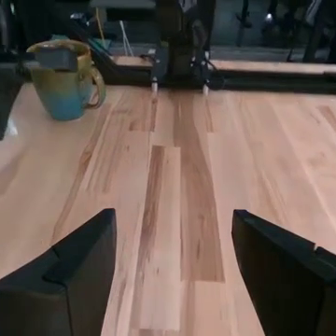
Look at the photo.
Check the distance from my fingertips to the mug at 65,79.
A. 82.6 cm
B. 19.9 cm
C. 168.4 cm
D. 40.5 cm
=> D
